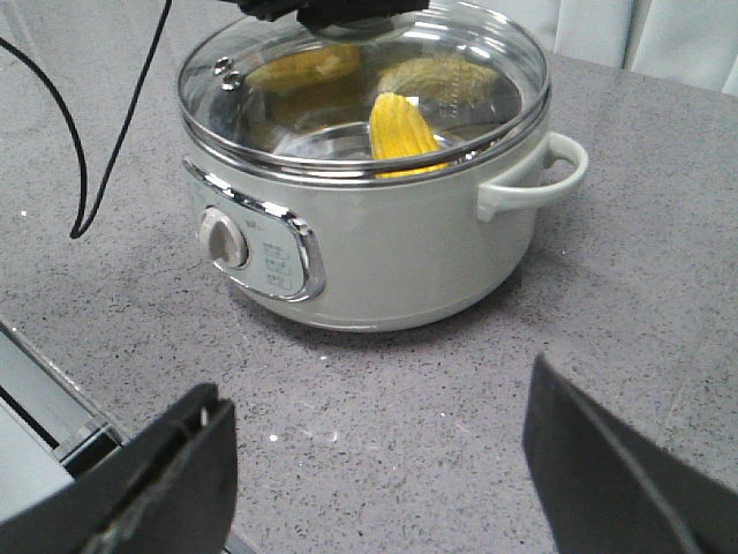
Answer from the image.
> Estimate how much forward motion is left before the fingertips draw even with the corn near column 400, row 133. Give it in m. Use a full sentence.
To be level with the corn near column 400, row 133, the gripper must still advance 0.313 m.
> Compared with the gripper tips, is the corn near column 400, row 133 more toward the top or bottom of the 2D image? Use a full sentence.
The corn near column 400, row 133 is closer to the top edge than the gripper tips.
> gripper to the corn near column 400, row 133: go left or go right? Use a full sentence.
From the hand's current position, the corn near column 400, row 133 is to the right.
